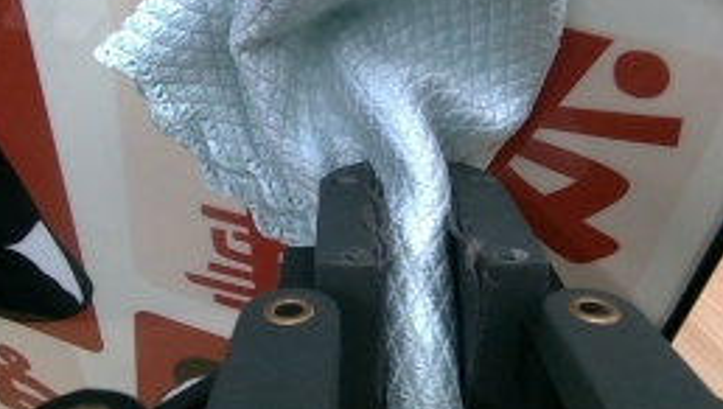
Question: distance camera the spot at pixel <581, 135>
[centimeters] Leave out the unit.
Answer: 11

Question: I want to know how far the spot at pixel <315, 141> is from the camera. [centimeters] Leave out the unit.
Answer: 10

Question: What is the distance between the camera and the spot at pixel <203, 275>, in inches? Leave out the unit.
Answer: 7

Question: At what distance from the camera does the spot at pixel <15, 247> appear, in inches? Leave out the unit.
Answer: 7

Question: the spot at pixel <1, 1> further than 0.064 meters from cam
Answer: yep

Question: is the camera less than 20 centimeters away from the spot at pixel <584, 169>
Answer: yep

